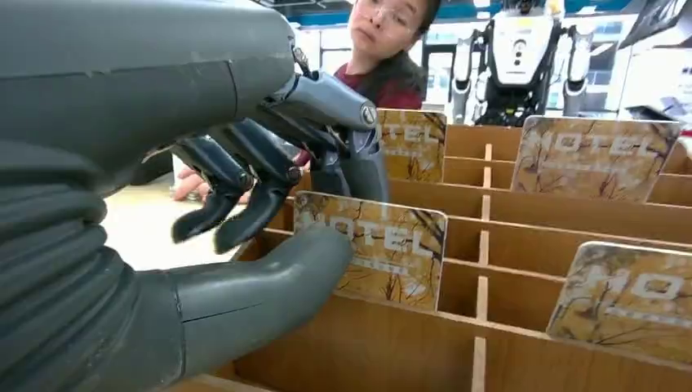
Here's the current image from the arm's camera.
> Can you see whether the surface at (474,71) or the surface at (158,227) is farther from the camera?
the surface at (474,71)
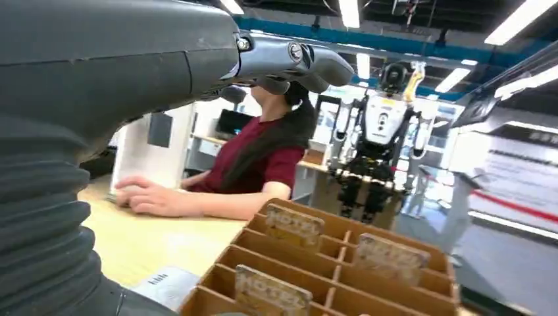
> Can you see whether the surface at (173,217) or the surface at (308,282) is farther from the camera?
the surface at (173,217)
